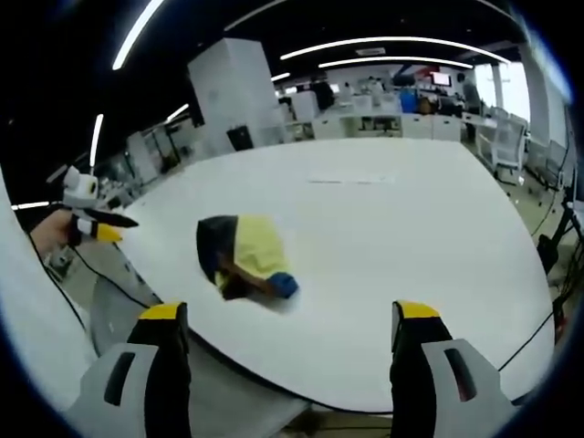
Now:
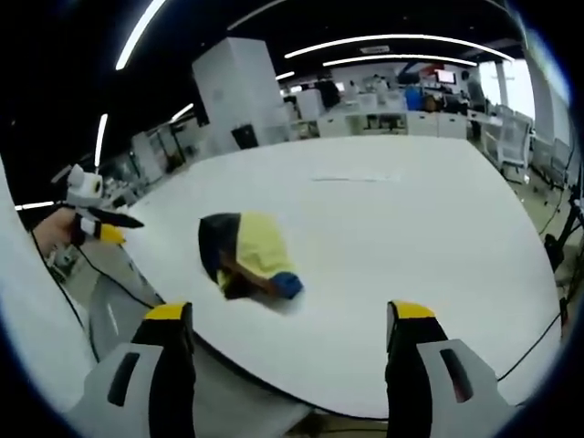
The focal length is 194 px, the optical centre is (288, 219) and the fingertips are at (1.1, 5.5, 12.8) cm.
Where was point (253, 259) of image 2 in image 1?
[250, 260]
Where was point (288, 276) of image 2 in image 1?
[284, 276]
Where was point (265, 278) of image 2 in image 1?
[262, 279]
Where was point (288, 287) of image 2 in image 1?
[285, 287]
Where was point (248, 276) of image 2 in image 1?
[245, 276]
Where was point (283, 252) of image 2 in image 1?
[280, 253]
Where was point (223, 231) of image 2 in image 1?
[220, 234]
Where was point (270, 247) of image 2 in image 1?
[267, 248]
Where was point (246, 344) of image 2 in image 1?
[245, 342]
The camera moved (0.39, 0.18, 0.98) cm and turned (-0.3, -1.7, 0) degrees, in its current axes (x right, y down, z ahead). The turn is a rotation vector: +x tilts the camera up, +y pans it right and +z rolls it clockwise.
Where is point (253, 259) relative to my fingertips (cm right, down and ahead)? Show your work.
Same point in image 1: (250, 260)
Lens distortion: small
Corrected for the turn = (250, 260) rotated by (0.3, 1.7, 0) degrees = (256, 259)
Disparity in x = 256 - 253 = 3 px, too small to triangulate
Depth by eye ≈ 34.4 cm
Right of the camera ≈ -6.5 cm
Down from the camera ≈ 7.2 cm
From the fingertips = (right, down, depth) - fingertips = (-6.5, 7.2, 34.4) - (1.1, 5.5, 12.8) = (-7.6, 1.7, 21.6) cm
Between the fingers? no
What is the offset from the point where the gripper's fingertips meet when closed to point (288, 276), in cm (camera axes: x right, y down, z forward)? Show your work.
Same point in image 1: (284, 276)
Lens distortion: small
Corrected for the turn = (284, 276) rotated by (0.3, 1.7, 0) degrees = (290, 275)
Disparity in x = 290 - 288 = 2 px, too small to triangulate
Depth by eye ≈ 30.2 cm
Right of the camera ≈ -0.1 cm
Down from the camera ≈ 9.1 cm
From the fingertips = (right, down, depth) - fingertips = (-0.1, 9.1, 30.2) - (1.1, 5.5, 12.8) = (-1.2, 3.6, 17.4) cm
Between the fingers? no
